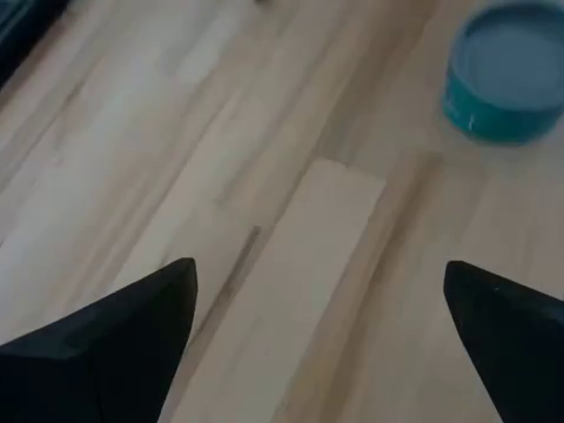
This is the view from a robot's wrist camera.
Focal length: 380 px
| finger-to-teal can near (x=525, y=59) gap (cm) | 15.3 |
